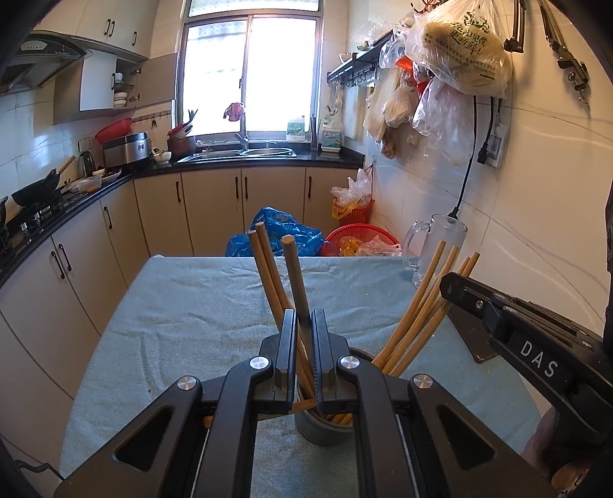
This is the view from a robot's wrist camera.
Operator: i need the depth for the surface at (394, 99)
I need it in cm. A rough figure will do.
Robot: 70cm
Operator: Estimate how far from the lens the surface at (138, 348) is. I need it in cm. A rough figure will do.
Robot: 27cm
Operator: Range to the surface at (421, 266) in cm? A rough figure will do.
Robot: 44cm
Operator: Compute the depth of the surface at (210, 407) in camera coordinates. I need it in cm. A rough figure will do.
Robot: 6cm
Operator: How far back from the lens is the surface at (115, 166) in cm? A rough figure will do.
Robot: 103cm
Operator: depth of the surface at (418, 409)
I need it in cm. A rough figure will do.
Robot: 5cm
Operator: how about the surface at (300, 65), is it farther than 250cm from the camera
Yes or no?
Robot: no
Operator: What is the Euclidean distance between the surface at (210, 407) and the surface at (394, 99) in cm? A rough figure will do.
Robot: 97cm
